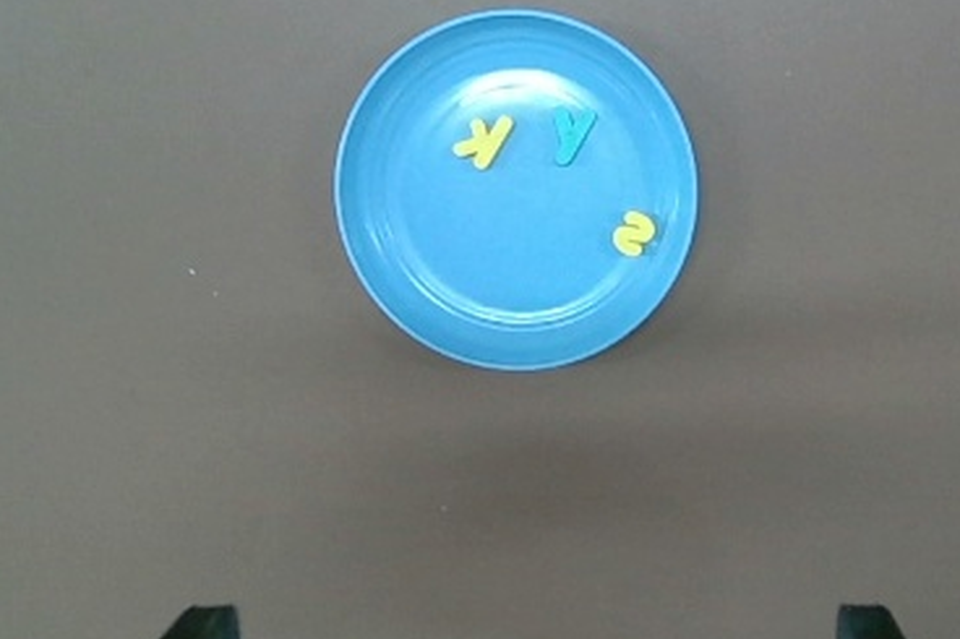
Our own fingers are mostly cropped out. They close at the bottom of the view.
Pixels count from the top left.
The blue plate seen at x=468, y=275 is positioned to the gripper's left.
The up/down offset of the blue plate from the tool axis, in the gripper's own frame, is 10mm up.
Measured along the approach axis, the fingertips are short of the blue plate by 412mm.
